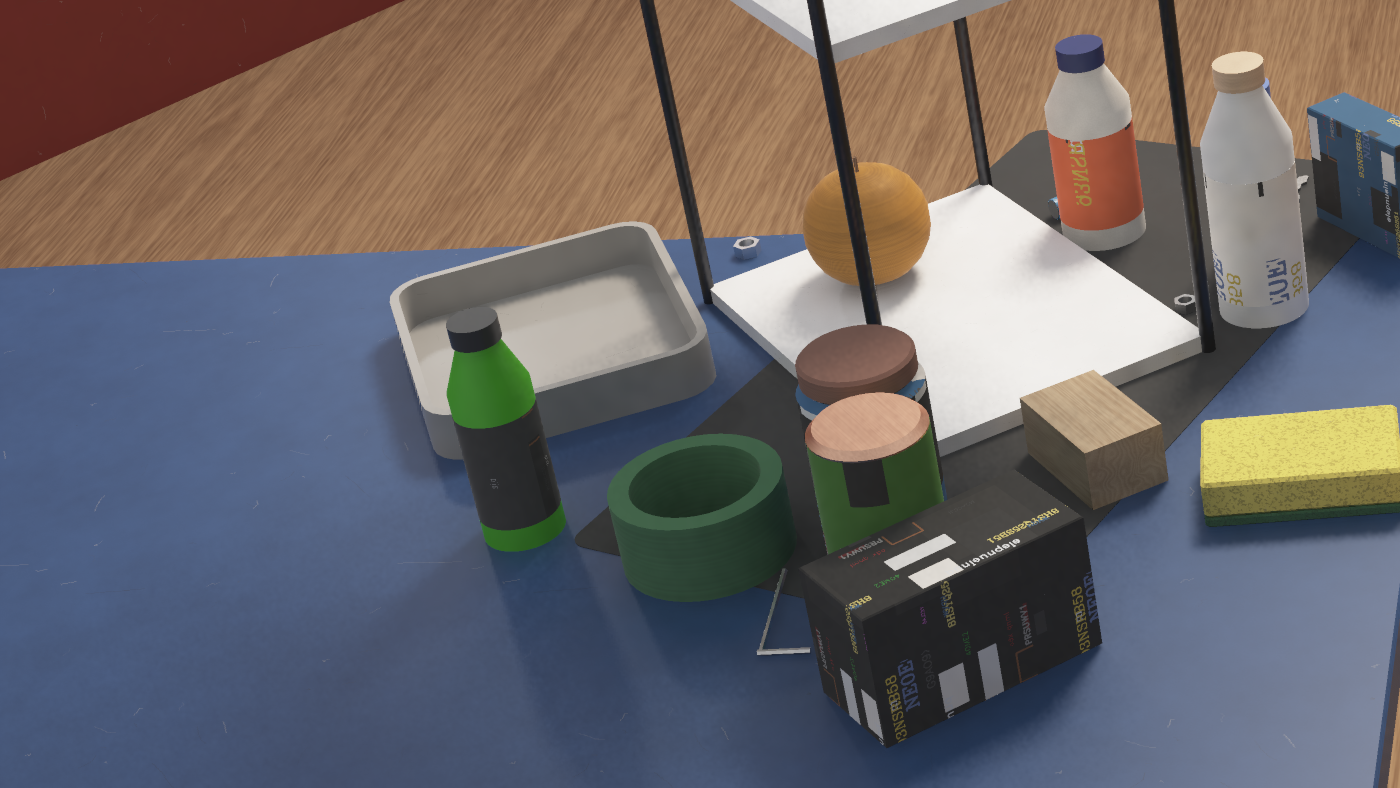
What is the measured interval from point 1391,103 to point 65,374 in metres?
2.522

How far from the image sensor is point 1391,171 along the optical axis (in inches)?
71.91

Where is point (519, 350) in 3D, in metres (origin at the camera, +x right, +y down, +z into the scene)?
(-0.119, -0.029, 1.967)

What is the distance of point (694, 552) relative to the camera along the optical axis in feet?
5.427

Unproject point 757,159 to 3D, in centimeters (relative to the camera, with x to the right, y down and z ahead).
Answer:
(8.4, -34.2, 436.8)

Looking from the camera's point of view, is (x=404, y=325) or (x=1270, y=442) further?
(x=404, y=325)

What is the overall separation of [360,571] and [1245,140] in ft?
1.900

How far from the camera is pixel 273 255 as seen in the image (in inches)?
173.10

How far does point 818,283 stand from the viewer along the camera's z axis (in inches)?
76.78

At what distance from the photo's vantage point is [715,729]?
156.3 cm

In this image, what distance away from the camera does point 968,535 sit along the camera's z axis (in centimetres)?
152.9

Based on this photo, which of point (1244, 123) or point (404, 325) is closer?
point (1244, 123)

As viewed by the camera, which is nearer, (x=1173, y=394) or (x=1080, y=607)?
(x=1080, y=607)

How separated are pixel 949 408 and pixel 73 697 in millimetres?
536

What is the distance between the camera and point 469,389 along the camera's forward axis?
170.7 cm

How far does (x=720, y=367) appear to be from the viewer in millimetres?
1901

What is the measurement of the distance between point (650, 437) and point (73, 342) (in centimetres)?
49.6

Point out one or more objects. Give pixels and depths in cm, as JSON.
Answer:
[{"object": "bottle", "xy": [1093, 149], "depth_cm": 190.3}, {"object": "nut", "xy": [747, 248], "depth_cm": 202.1}]
